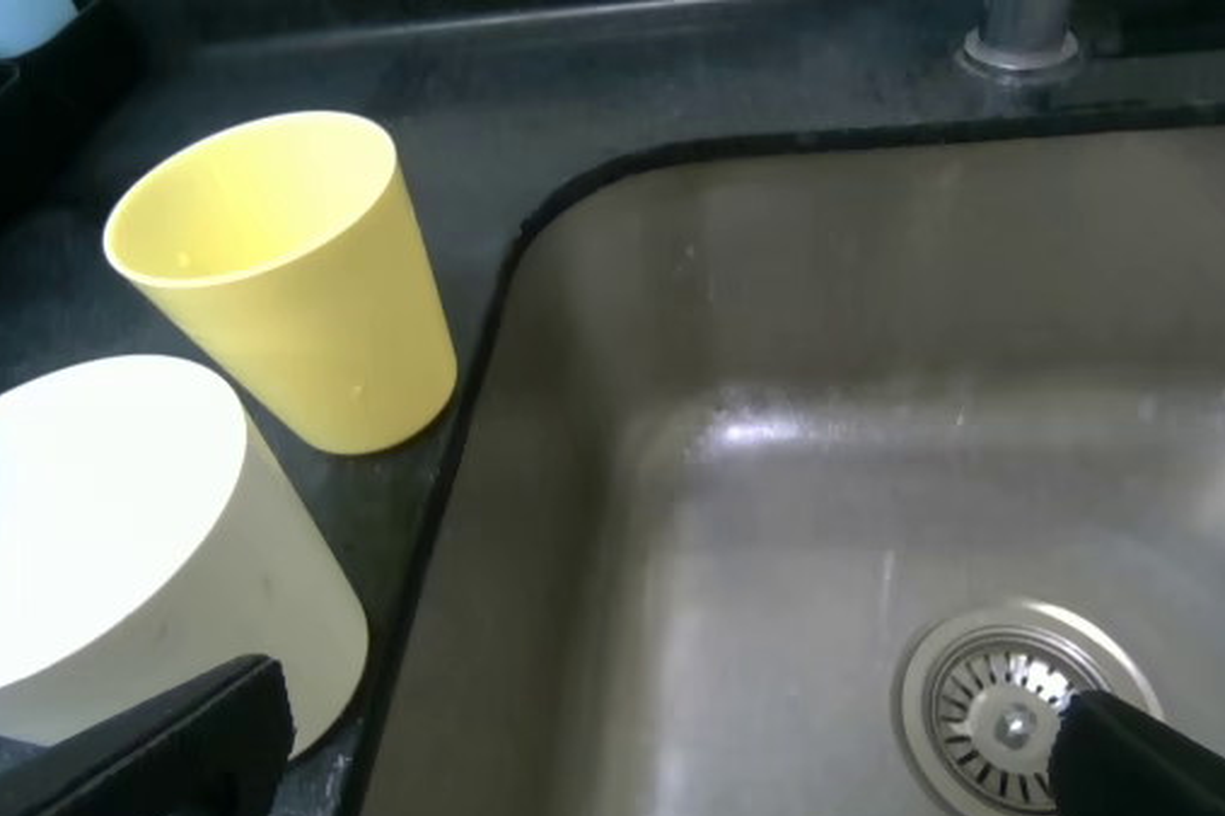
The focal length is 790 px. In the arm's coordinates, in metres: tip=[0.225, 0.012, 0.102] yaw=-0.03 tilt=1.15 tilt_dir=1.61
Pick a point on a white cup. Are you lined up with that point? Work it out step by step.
White cup: pixel (119, 558)
Where the gripper would land, going straight down: below the picture
Offset right in the picture: about -0.101 m
Offset up in the picture: about 0.030 m
Picture right, in the arm's axes = (cos(yaw), sin(yaw)) = (cos(-0.03), sin(-0.03)) = (1.000, -0.030)
Picture up, in the arm's axes = (-sin(yaw), cos(yaw)) = (0.030, 1.000)
Move = offset right * picture right + offset up * picture up = -0.101 * (1.000, -0.030) + 0.030 * (0.030, 1.000) = (-0.100, 0.033) m
Goal = tip + move = (0.225, 0.012) + (-0.100, 0.033) = (0.125, 0.045) m
Distance to move = sqrt((-0.100)^2 + 0.033^2) = 0.105 m
Lined up (within 0.02 m)? 0.105 >= 0.02, so no
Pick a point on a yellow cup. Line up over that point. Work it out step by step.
Yellow cup: pixel (264, 237)
Where the gripper would land, going straight down: below the picture
Offset right in the picture: about -0.137 m
Offset up in the picture: about 0.160 m
Picture right, in the arm's axes = (cos(yaw), sin(yaw)) = (cos(-0.03), sin(-0.03)) = (1.000, -0.030)
Picture up, in the arm's axes = (-sin(yaw), cos(yaw)) = (0.030, 1.000)
Move = offset right * picture right + offset up * picture up = -0.137 * (1.000, -0.030) + 0.160 * (0.030, 1.000) = (-0.132, 0.164) m
Goal = tip + move = (0.225, 0.012) + (-0.132, 0.164) = (0.093, 0.176) m
Distance to move = sqrt((-0.132)^2 + 0.164^2) = 0.211 m
Lined up before the move (within 0.02 m)? 0.211 >= 0.02, so no
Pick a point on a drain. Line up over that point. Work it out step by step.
Drain: pixel (1003, 662)
Where the gripper would land, going straight down: below the picture
Offset right in the picture: about 0.123 m
Offset up in the picture: about 0.117 m
Picture right, in the arm's axes = (cos(yaw), sin(yaw)) = (cos(-0.03), sin(-0.03)) = (1.000, -0.030)
Picture up, in the arm's axes = (-sin(yaw), cos(yaw)) = (0.030, 1.000)
Move = offset right * picture right + offset up * picture up = 0.123 * (1.000, -0.030) + 0.117 * (0.030, 1.000) = (0.127, 0.113) m
Goal = tip + move = (0.225, 0.012) + (0.127, 0.113) = (0.352, 0.125) m
Distance to move = sqrt(0.127^2 + 0.113^2) = 0.170 m
Lined up before the move (within 0.02 m)? 0.170 >= 0.02, so no
